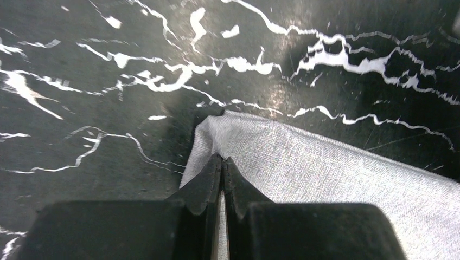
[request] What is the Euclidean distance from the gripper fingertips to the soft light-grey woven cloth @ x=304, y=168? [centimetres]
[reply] 5.4
